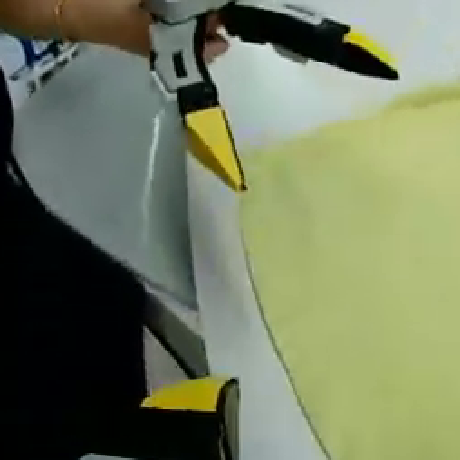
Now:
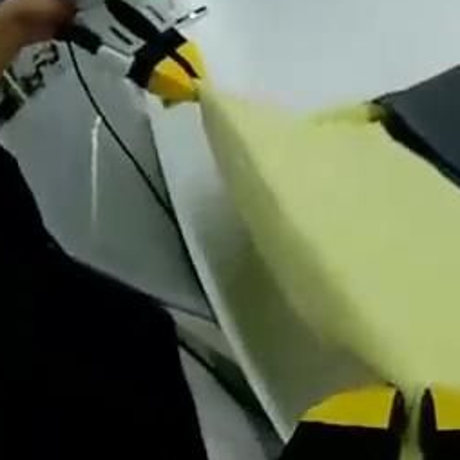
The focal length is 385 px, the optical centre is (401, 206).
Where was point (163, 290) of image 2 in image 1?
[152, 261]
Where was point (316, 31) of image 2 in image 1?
[378, 25]
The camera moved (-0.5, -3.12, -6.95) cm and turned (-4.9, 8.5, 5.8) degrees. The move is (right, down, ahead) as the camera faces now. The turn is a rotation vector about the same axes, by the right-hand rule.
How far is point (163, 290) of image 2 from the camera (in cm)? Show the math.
In image 1: (152, 261)
Lens distortion: too large to triangulate
Depth by eye: about 27.5 cm
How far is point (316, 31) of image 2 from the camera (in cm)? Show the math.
In image 1: (378, 25)
Lens distortion: too large to triangulate
Depth by eye: about 61.1 cm
